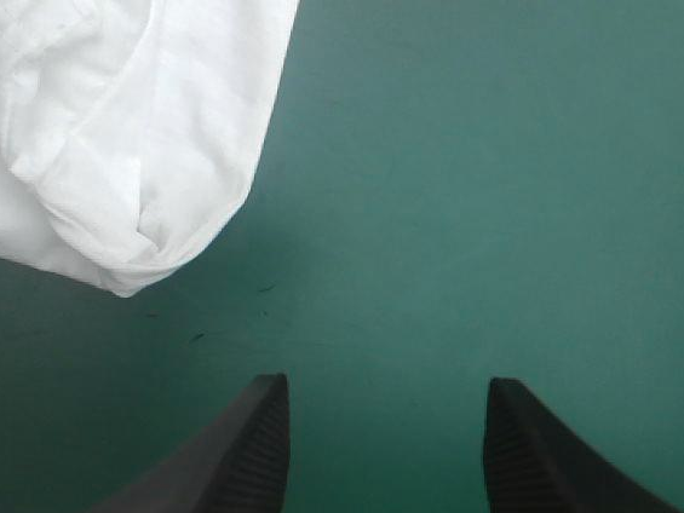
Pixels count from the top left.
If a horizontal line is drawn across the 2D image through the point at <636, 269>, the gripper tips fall below it.
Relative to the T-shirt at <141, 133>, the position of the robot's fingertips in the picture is lower.
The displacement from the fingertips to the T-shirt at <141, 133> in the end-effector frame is 9.1 centimetres to the left, 3.9 centimetres up and 12.3 centimetres forward.
